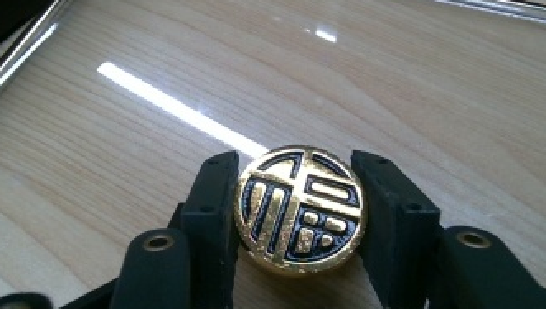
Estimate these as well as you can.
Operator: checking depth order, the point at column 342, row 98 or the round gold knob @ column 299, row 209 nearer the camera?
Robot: I'd say the round gold knob @ column 299, row 209.
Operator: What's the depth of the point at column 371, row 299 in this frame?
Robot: Roughly 105 millimeters.
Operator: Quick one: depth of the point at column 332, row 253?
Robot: The depth is 78 millimeters.
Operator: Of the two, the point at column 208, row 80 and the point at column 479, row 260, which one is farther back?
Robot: The point at column 208, row 80.
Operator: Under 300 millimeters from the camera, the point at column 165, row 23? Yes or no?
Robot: yes
